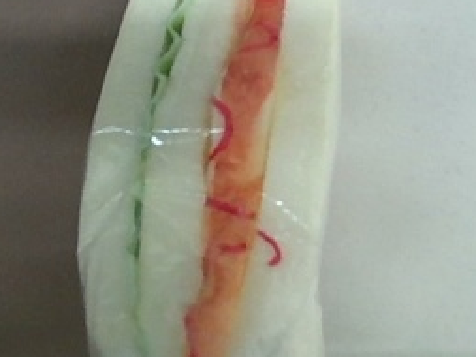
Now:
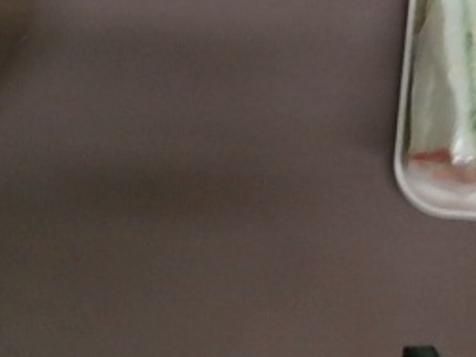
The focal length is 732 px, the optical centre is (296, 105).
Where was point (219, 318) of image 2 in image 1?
out of view
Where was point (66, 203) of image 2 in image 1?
out of view
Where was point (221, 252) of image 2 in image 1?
out of view
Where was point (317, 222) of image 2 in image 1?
out of view
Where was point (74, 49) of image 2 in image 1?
out of view
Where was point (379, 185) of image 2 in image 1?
out of view
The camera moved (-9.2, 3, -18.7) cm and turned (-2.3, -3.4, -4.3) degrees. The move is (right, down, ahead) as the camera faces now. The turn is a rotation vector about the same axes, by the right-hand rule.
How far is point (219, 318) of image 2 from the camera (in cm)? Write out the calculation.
Same point in image 1: out of view, so can't triangulate
Estimated depth ~ 48.2 cm
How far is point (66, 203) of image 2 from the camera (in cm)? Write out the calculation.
Same point in image 1: out of view, so can't triangulate
Estimated depth ~ 47.1 cm
